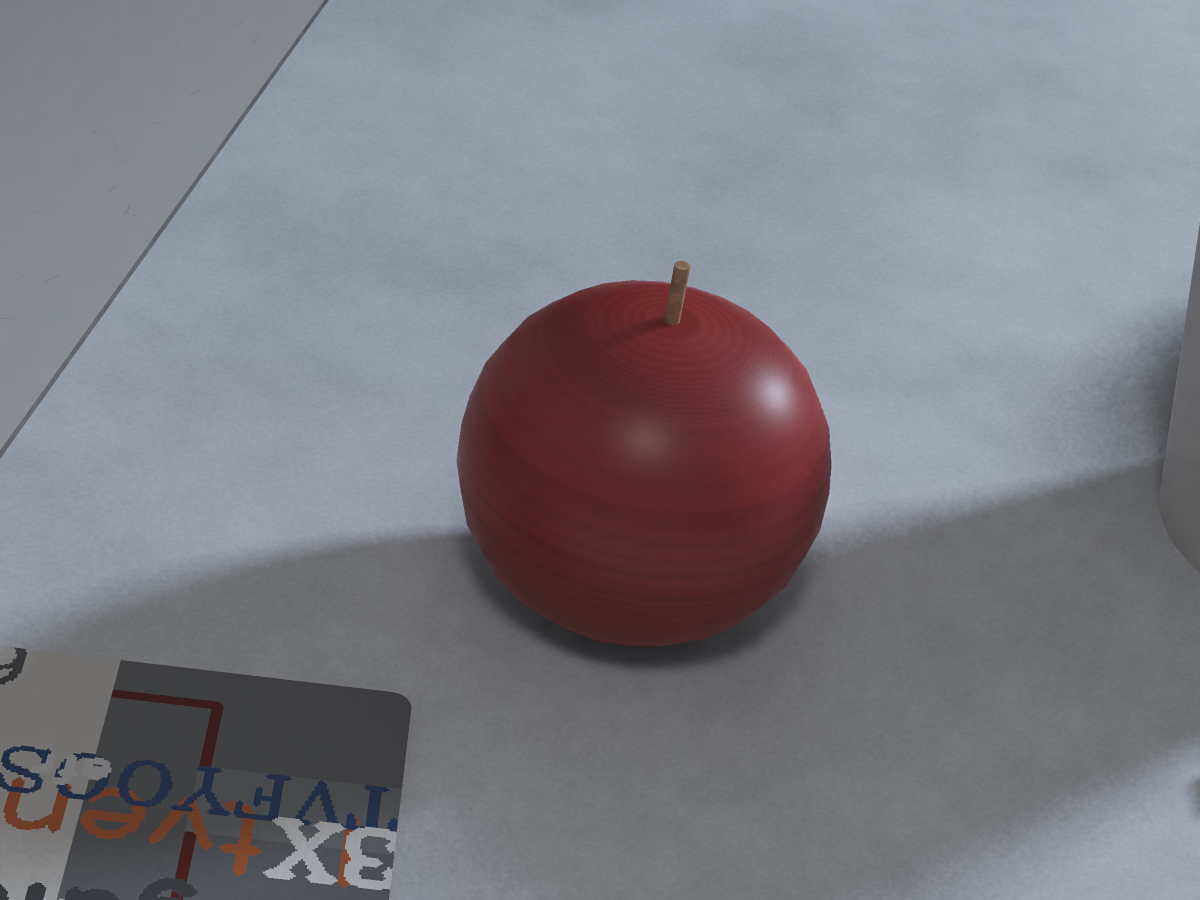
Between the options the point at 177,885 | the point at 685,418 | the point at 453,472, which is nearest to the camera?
the point at 177,885

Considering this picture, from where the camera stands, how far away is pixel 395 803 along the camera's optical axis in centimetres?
35.5

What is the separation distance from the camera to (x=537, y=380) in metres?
0.37

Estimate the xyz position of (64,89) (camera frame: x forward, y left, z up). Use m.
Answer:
(1.775, 0.397, 0.267)

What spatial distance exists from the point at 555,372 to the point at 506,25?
221 millimetres

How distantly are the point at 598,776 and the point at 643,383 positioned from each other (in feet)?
0.20

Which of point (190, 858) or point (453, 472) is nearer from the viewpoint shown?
point (190, 858)

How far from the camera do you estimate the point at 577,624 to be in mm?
375

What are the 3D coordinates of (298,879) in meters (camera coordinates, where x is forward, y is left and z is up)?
(0.341, 0.043, -0.061)

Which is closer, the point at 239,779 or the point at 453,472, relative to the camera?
the point at 239,779

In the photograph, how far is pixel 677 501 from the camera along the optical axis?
1.174 ft

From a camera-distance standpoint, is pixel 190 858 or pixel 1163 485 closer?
pixel 190 858

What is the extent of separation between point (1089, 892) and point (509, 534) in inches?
4.07

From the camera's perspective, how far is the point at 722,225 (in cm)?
50.6

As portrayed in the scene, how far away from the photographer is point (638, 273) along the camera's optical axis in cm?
48.6

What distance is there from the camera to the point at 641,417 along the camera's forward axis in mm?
358

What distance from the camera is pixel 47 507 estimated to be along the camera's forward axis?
1.312 ft

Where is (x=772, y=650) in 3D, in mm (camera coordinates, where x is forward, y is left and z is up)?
(397, -29, -33)

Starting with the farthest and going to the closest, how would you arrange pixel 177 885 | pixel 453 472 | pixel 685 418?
pixel 453 472 > pixel 685 418 > pixel 177 885

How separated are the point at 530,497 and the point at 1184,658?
0.12 meters

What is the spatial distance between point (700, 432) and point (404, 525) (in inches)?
2.84

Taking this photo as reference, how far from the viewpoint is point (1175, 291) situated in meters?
0.51

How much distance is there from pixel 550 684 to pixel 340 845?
50 millimetres
